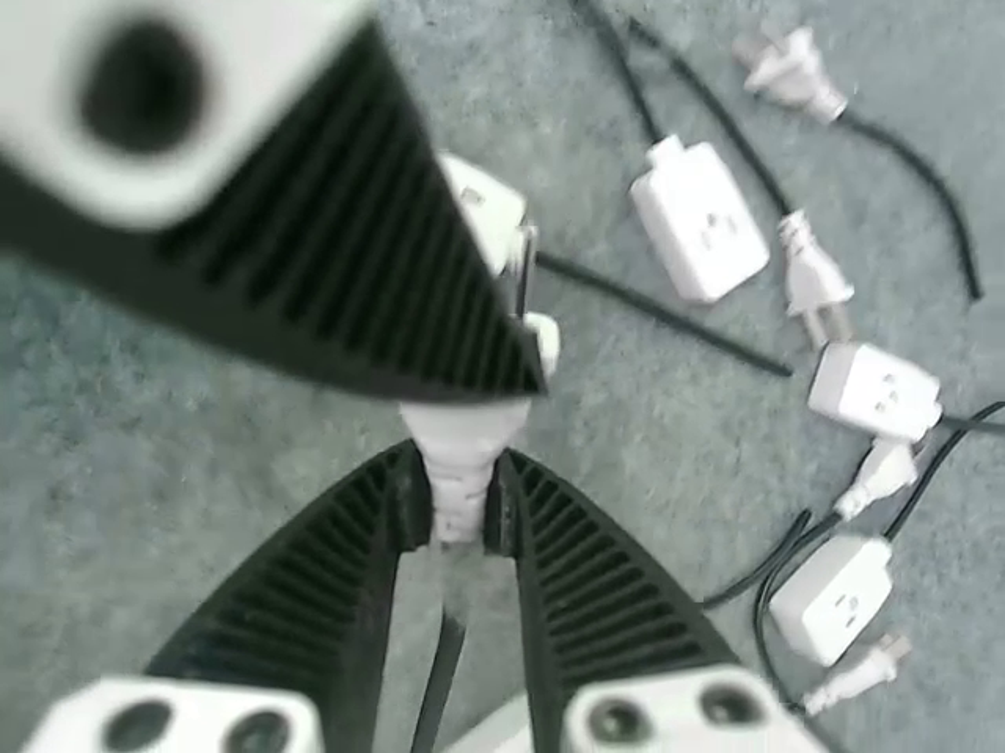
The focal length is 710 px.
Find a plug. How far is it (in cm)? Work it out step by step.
Position in the image: (699, 226)
Endpoints: (658, 142), (732, 290)
Apparent span = sqrt((732 - 658)**2 + (290 - 142)**2) = 165 px
True span ~ 5.9 cm
Depth = focal length * true span / apparent span = 710 * 5.9 / 165 = 25.4 cm
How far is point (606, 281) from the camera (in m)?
0.26
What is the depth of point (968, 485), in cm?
32.7
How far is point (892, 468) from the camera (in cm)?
29.3
